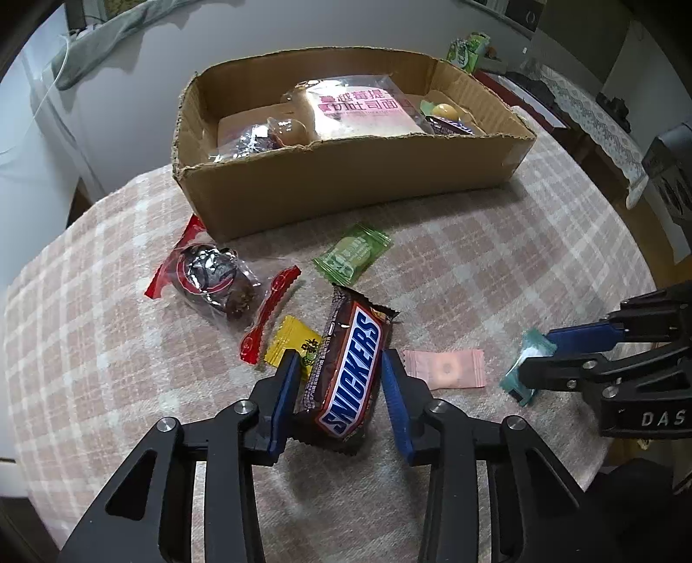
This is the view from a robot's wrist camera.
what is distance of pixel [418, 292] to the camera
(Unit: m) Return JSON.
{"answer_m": 0.153}
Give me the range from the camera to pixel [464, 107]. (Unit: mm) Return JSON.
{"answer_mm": 210}
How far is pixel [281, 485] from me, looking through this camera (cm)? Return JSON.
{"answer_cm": 10.3}
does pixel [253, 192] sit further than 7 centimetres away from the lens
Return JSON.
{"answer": true}
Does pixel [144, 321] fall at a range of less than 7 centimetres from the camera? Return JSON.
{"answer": false}
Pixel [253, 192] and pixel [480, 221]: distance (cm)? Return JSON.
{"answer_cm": 16.3}
